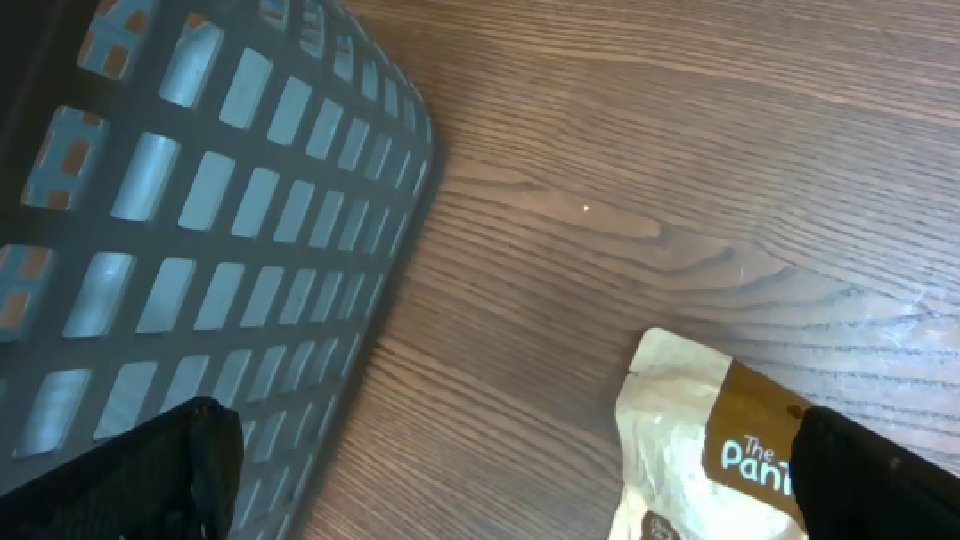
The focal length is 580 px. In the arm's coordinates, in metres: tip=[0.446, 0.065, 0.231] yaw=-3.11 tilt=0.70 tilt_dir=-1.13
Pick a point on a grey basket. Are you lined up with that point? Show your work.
Grey basket: at (191, 168)
Going straight down, the gripper lands at: (640, 368)
Offset right in the image ≈ -0.117 m
Offset up in the image ≈ 0.066 m
Image right, in the arm's axes = (cos(yaw), sin(yaw)) = (cos(-3.11), sin(-3.11)) = (-1.000, -0.032)
Image up, in the arm's axes = (-sin(yaw), cos(yaw)) = (0.032, -1.000)
Move = offset right × image right + offset up × image up = -0.117 × (-1.000, -0.032) + 0.066 × (0.032, -1.000) = (0.119, -0.062) m
Goal = tip + move = (0.446, 0.065) + (0.119, -0.062) = (0.565, 0.003) m
Length of the move = √(0.119² + (-0.062)²) = 0.134 m
Lined up (within 0.02 m)? 0.134 ≥ 0.02, so no
